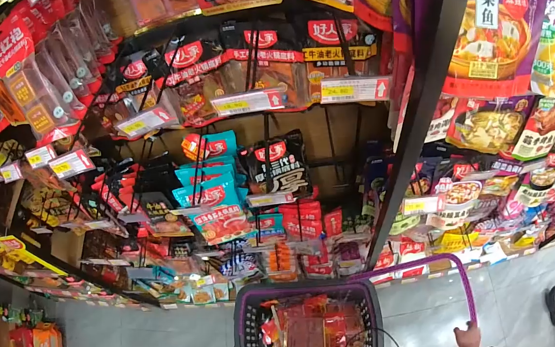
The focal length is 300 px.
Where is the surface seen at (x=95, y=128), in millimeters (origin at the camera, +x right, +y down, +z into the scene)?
(-552, -137, 763)

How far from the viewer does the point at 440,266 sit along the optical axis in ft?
4.471

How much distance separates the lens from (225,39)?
602 millimetres

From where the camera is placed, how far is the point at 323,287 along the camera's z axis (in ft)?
3.700

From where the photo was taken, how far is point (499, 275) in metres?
1.329

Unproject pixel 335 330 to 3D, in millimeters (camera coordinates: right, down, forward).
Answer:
(213, 629, 1063)

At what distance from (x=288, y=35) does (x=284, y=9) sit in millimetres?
63

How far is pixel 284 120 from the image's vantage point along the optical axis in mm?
902

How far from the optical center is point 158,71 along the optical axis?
2.010ft

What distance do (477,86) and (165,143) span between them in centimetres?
86.2

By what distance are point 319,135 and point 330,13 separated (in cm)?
47.1

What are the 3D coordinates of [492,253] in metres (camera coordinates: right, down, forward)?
(1.164, 0.439, 1.278)

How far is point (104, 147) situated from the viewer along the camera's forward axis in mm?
867

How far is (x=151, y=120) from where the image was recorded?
0.429m

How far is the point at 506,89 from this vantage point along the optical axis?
31.5cm

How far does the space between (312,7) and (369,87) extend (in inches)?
11.81
